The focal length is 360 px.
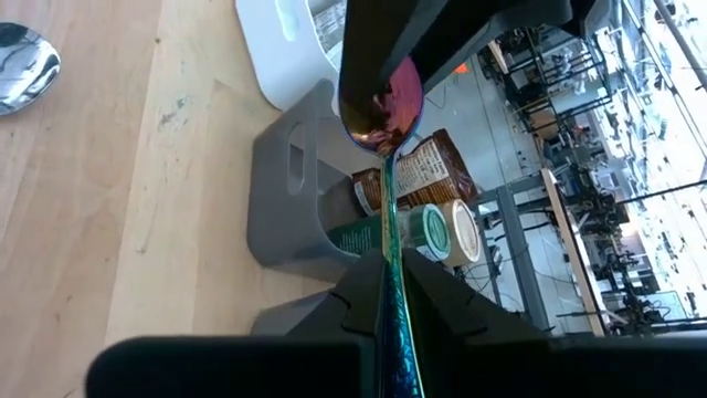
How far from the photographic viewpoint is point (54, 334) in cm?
16.5

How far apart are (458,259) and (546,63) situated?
196.82 inches

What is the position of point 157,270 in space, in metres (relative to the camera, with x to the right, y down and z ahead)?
(-0.117, 0.041, 0.210)

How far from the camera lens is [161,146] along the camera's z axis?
236 mm

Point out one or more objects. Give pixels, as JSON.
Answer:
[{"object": "iridescent spoon", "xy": [388, 164]}]

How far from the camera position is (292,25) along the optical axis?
294 mm

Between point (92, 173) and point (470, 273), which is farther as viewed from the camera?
point (470, 273)

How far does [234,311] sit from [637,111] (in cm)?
504.3

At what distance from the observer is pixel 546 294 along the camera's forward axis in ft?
7.653

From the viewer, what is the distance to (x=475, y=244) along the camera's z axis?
32.5 centimetres

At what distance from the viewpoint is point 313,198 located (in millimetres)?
219

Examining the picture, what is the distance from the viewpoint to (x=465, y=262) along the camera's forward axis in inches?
11.94

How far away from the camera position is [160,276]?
21.0cm

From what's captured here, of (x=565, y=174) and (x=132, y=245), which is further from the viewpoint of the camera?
(x=565, y=174)

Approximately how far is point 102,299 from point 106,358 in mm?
187

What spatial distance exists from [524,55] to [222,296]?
16.859ft

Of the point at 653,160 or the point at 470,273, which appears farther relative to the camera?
the point at 653,160

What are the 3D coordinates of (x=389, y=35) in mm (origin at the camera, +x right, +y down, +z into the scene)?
(10, -51, 109)
